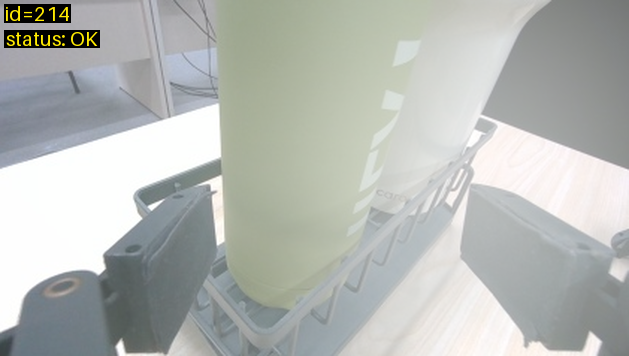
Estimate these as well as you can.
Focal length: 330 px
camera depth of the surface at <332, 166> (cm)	11.0
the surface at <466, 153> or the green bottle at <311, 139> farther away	surface at <466, 153>
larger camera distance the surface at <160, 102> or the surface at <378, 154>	surface at <160, 102>
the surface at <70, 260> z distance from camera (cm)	23.2
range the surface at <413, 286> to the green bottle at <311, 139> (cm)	18.7
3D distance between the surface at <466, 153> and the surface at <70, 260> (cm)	28.5
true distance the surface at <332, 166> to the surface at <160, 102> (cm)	182.3
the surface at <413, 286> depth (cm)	24.5
